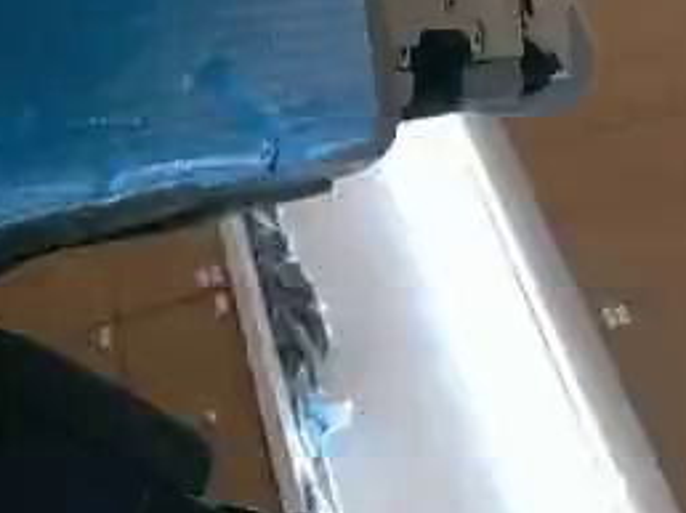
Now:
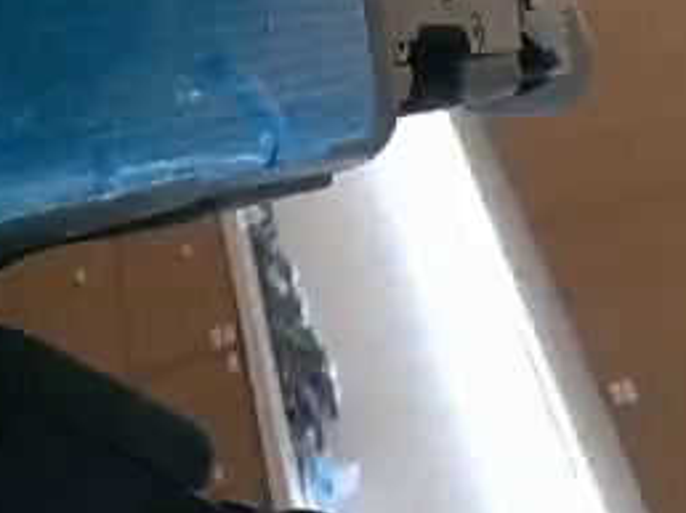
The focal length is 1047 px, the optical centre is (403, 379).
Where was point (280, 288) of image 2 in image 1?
[265, 225]
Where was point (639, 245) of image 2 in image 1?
[627, 167]
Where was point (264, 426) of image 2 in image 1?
[256, 366]
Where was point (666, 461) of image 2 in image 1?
[661, 383]
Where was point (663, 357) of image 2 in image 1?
[655, 279]
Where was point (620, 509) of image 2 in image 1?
[617, 433]
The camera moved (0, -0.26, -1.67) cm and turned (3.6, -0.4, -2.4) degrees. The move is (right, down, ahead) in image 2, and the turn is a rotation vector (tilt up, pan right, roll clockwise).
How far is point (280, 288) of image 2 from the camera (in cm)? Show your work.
Same point in image 1: (265, 225)
Lens distortion: small
Without the rotation = (265, 225) rotated by (-3.6, 0.4, 2.4) degrees = (279, 286)
Shift in y = 286 - 288 = -2 px, too small to triangulate
Depth by eye ≈ 238.2 cm
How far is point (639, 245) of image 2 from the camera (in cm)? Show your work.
Same point in image 1: (627, 167)
Lens distortion: small
Without the rotation = (627, 167) rotated by (-3.6, 0.4, 2.4) degrees = (640, 244)
Shift in x = 640 - 639 = 1 px, too small to triangulate
Depth by eye ≈ 234.4 cm
